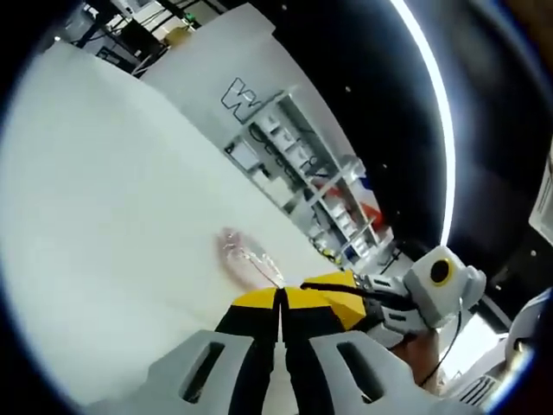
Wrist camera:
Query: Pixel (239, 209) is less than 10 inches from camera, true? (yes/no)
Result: no
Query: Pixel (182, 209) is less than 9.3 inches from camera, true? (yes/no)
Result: yes
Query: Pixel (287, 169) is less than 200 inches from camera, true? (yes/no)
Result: yes
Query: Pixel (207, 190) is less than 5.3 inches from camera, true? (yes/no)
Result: no
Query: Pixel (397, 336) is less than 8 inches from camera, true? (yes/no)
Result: yes
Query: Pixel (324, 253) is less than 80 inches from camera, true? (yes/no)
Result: yes
